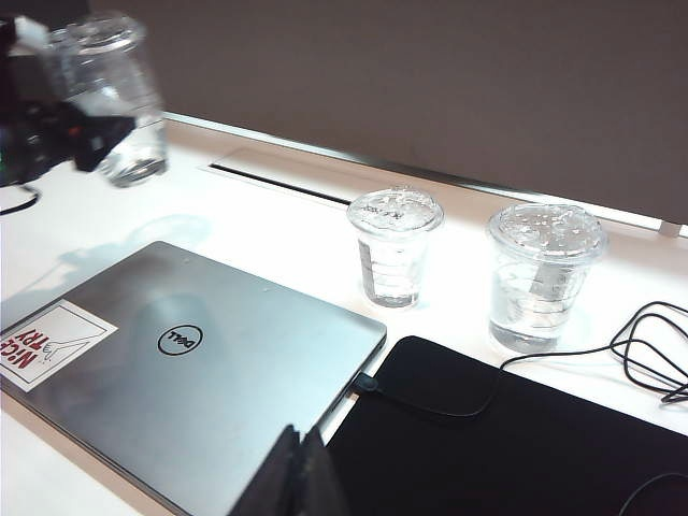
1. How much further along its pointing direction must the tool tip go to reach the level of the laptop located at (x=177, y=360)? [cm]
Approx. 25.8 cm
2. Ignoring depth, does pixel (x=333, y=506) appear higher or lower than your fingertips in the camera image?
Lower
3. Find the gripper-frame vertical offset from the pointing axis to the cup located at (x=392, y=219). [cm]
13.3 cm down
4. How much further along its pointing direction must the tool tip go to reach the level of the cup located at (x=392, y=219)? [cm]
Approx. 35.6 cm
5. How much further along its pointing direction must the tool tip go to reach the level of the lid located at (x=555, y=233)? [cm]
Approx. 30.6 cm
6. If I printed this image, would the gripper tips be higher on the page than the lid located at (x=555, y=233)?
No
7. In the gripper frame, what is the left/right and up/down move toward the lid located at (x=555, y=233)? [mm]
176 mm to the right, 119 mm down
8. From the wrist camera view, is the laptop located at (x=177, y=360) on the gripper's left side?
Yes
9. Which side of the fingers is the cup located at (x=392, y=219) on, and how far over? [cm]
4.2 cm to the right
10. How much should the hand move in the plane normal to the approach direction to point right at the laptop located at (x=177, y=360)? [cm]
14.9 cm to the left, 22.5 cm down
